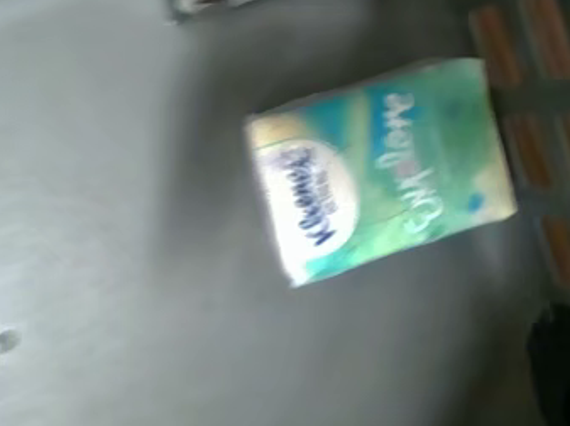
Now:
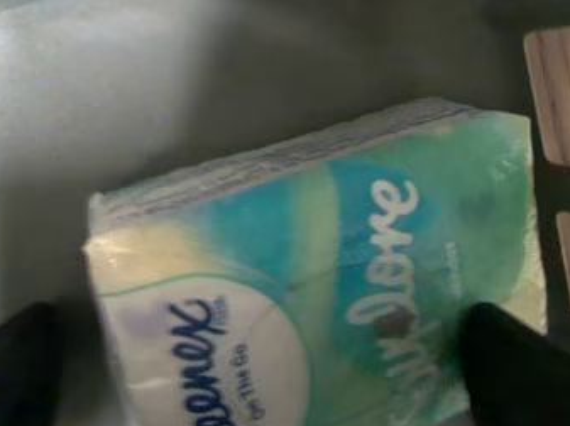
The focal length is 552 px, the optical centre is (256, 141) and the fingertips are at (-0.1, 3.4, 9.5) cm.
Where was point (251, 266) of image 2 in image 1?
[324, 135]
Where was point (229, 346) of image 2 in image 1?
[316, 174]
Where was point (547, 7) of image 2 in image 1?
out of view
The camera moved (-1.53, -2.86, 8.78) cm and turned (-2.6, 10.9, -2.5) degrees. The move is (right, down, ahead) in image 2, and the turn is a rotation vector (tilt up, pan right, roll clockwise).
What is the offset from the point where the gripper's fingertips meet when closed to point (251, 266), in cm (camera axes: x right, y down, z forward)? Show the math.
In image 1: (324, 135)
Lens distortion: small
Without the rotation = (324, 135) rotated by (2.6, -10.9, 2.5) degrees = (219, 111)
Shift in y = 111 - 266 = -155 px
Pixels from centre = 111 - 141 = -30 px
Depth = (focal length * move down - pixels from centre * move ahead) / shift = (552 * (-2.86) - (-30) * 8.78) / (-155) = (-1578.72 - (-263.4)) / (-155) = -1315.32 / (-155) = 8.5 cm
Right of the camera = (x - centre x) * depth / focal length = (251 - 256) * 8.5 / 552 = -0.1 cm
Down from the camera = (y - centre y) * depth / focal length = (266 - 141) * 8.5 / 552 = 1.9 cm
Offset = (right, down, depth) - fingertips = (-0.1, 1.9, 8.5) - (-0.1, 3.4, 9.5) = (0.0, -1.5, -1.0) cm
Would the fingertips close on that exact spot? maybe
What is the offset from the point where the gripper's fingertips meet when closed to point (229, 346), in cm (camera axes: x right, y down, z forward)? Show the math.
In image 1: (316, 174)
Lens distortion: small
Without the rotation = (316, 174) rotated by (2.6, -10.9, 2.5) degrees = (210, 149)
Shift in y = 149 - 346 = -197 px
Pixels from centre = 149 - 141 = 8 px
Depth = (focal length * move down - pixels from centre * move ahead) / shift = (552 * (-2.86) - 8 * 8.78) / (-197) = (-1578.72 - 70.24) / (-197) = -1648.96 / (-197) = 8.4 cm
Right of the camera = (x - centre x) * depth / focal length = (229 - 256) * 8.4 / 552 = -0.4 cm
Down from the camera = (y - centre y) * depth / focal length = (346 - 141) * 8.4 / 552 = 3.1 cm
Offset = (right, down, depth) - fingertips = (-0.4, 3.1, 8.4) - (-0.1, 3.4, 9.5) = (-0.3, -0.3, -1.1) cm
Would the fingertips close on that exact spot? yes
